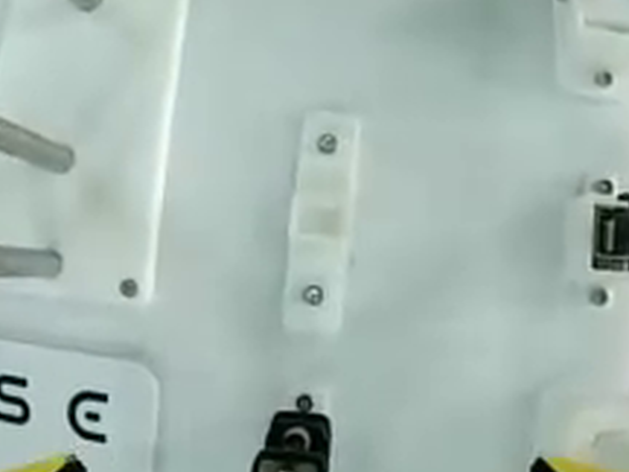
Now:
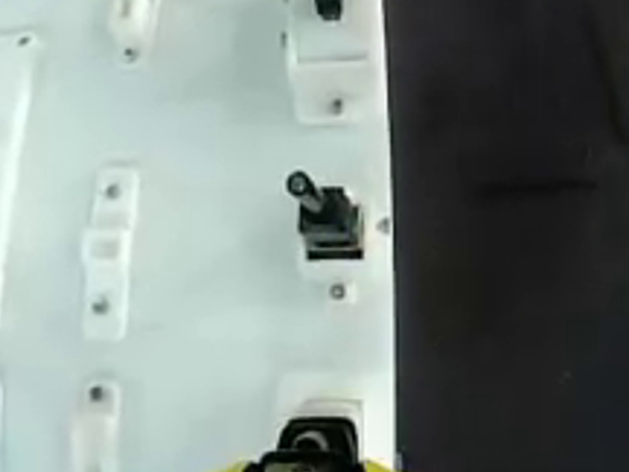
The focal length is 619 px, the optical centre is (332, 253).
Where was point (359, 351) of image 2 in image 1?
[611, 363]
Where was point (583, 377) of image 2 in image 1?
out of view
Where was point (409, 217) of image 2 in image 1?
out of view
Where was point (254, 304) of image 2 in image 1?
[506, 304]
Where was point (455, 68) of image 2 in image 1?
out of view
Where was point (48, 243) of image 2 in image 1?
[228, 202]
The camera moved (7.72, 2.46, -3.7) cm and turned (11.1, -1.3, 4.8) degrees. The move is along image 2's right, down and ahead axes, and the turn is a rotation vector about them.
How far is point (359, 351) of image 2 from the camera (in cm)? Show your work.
In image 1: (611, 363)
Lens distortion: too large to triangulate
Depth by eye ≈ 18.6 cm
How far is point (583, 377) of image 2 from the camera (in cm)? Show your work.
In image 1: out of view, so can't triangulate
Depth by eye ≈ 18.5 cm
